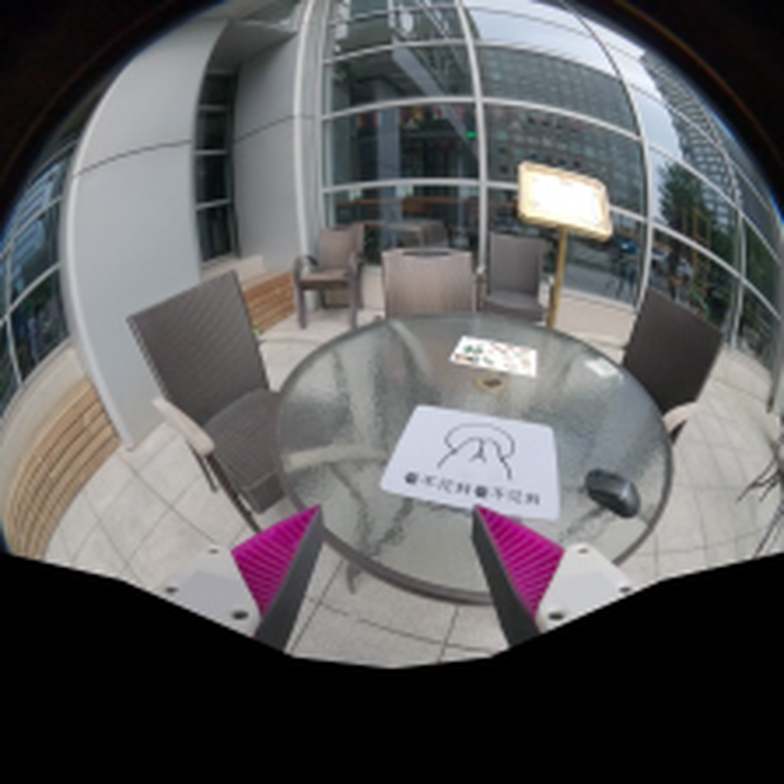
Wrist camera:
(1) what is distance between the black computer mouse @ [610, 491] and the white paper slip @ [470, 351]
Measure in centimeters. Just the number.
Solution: 51.7
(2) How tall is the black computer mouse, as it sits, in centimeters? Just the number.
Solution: 4.4
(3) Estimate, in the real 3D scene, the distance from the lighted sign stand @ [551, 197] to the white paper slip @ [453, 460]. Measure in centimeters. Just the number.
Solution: 123.3
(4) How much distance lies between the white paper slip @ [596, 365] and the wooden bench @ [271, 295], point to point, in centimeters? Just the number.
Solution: 315.5
